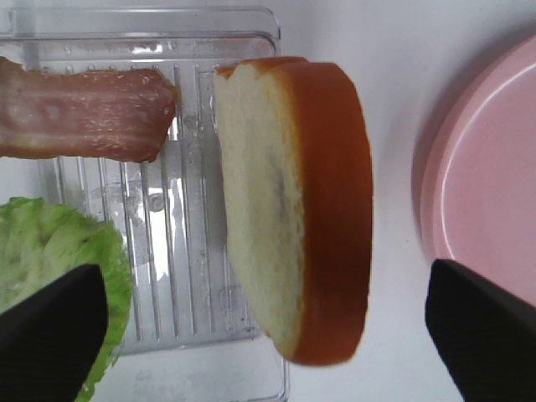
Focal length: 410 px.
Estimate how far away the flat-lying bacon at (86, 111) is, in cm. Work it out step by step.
True span ≈ 4.4 cm
Endpoints: (83, 155), (90, 71)
Span in pixels = √((90 - 83)² + (155 - 71)²) = 84 px
Depth = focal length × true span / span in pixels = 410 × 4.4 / 84 = 21.5 cm
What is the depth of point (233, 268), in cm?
24.8
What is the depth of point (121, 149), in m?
0.226
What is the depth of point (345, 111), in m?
0.112
